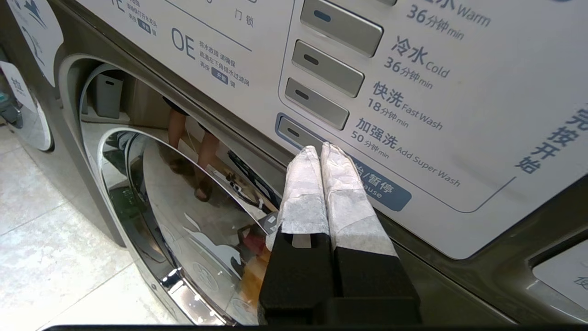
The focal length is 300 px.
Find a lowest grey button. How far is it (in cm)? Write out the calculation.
Position in the image: (333, 114)
Endpoints: (286, 86), (346, 121)
Size in pixels = √((346 − 286)² + (121 − 86)²) = 69 px
Physical size ≈ 2.9 cm
Depth = focal length × physical size ÷ size in pixels = 300 × 2.9 ÷ 69 = 12.6 cm
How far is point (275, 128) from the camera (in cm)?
14.4
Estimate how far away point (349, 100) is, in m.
0.11
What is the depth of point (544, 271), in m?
0.11
